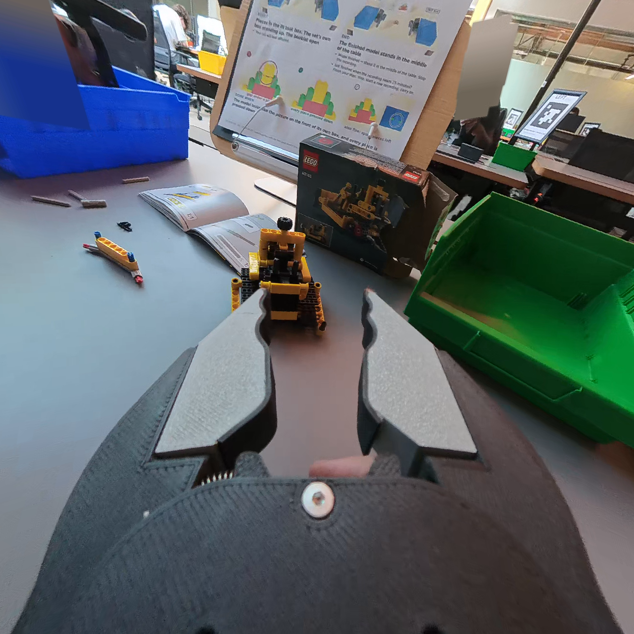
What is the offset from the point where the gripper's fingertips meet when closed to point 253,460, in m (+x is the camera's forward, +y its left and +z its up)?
(-0.094, 0.014, -0.046)

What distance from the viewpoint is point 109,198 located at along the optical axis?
35.4 centimetres

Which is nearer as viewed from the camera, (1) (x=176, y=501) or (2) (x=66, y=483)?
(1) (x=176, y=501)

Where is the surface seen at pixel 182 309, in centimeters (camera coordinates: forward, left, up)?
(23.9, 12.1, 0.7)

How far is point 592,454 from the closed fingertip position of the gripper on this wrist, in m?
0.26

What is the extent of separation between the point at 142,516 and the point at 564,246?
523mm

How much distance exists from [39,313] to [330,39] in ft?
1.51

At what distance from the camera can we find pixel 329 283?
0.32m

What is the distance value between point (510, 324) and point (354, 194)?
25.0 cm

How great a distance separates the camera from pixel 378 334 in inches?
3.93

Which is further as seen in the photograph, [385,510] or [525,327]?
[525,327]

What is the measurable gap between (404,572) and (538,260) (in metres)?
0.50

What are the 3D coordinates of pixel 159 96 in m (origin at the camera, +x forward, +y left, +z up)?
(0.423, 0.250, 0.350)

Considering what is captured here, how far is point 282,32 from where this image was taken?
37.0cm

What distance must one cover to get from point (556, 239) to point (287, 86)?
0.44 m

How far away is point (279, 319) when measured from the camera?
0.26 meters

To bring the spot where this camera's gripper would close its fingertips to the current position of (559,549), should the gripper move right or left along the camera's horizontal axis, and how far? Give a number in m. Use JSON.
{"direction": "right", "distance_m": 0.043}

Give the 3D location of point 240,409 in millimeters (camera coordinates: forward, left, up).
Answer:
(71, 20, -25)

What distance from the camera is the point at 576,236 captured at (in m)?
0.37

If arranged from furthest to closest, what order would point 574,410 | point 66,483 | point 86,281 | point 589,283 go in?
1. point 589,283
2. point 86,281
3. point 574,410
4. point 66,483

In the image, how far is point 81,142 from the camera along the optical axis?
372 millimetres

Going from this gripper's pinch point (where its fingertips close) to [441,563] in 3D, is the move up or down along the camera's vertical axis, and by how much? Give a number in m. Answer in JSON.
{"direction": "down", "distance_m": 0.053}

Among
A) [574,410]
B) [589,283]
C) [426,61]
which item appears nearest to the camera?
[574,410]

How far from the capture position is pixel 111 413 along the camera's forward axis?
0.541ft

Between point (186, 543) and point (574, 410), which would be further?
point (574, 410)

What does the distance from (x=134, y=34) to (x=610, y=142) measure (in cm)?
244.0

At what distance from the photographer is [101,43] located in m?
0.42
